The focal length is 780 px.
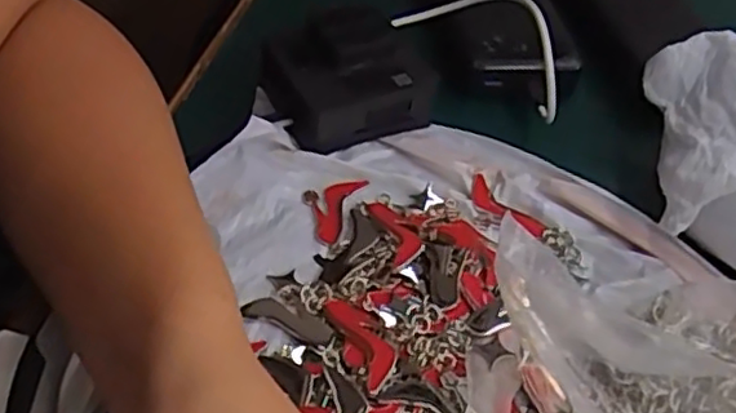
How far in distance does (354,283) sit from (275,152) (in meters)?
0.09

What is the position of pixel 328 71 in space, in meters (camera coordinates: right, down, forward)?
(-0.021, -0.072, 0.410)

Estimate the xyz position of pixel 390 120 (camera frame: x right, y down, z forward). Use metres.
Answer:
(0.012, -0.046, 0.412)

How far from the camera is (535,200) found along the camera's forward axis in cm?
40.3

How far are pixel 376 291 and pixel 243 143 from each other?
4.05 inches

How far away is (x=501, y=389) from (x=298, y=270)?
103 millimetres

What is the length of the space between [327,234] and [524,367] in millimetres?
110

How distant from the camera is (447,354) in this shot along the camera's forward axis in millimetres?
327

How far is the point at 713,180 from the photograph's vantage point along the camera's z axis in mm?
339

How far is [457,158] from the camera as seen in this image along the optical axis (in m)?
0.41

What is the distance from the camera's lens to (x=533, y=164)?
410mm

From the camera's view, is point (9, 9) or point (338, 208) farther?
point (338, 208)

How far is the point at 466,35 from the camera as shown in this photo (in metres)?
0.45

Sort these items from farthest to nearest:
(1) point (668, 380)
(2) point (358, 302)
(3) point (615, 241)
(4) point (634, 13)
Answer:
(4) point (634, 13), (3) point (615, 241), (2) point (358, 302), (1) point (668, 380)

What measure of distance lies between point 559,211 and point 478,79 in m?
0.10

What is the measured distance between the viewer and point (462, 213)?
0.39 m

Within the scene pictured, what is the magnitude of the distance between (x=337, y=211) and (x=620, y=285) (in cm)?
13.8

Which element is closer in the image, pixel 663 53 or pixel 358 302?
pixel 358 302

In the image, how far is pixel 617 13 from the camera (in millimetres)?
512

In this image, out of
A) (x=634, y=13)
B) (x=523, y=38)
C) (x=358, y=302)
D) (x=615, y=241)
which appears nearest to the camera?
(x=358, y=302)

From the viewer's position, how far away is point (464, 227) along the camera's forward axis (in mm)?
380

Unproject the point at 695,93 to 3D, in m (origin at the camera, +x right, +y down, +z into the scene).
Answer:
(0.168, -0.058, 0.404)

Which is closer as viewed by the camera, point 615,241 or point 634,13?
point 615,241
